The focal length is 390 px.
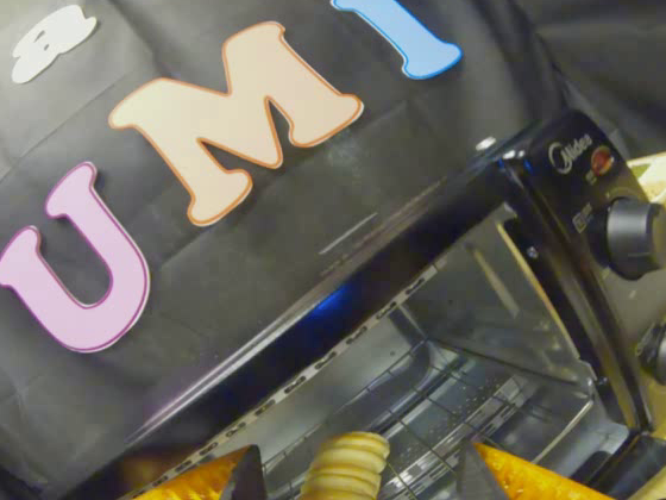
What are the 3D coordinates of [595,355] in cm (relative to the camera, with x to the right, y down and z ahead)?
(10.8, 4.7, 12.8)

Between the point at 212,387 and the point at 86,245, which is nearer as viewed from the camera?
the point at 212,387

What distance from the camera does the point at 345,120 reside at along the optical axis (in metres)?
0.628

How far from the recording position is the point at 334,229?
24.24 inches

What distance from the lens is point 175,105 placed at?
1.898ft

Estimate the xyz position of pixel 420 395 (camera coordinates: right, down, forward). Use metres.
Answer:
(0.065, 0.124, 0.267)

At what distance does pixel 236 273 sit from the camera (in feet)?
1.922

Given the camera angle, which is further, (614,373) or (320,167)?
(320,167)

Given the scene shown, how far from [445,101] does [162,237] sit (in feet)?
1.855

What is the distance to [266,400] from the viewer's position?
0.110m

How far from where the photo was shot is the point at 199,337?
0.571 meters

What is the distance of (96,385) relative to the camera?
1.783 ft

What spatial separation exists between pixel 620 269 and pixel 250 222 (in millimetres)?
531

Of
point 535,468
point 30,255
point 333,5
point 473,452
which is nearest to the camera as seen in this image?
point 535,468

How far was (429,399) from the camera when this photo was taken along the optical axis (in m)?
0.257

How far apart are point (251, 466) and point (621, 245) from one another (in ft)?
0.552

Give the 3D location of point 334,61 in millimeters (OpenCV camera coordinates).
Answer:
(-3, -396, 632)

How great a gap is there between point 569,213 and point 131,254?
23.50 inches

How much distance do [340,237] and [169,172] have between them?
0.991 feet

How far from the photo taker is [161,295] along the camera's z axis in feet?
1.852

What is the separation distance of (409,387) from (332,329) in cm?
20.3

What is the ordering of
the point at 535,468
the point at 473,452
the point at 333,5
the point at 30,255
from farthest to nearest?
the point at 333,5
the point at 30,255
the point at 473,452
the point at 535,468

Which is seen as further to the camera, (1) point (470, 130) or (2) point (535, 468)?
(1) point (470, 130)
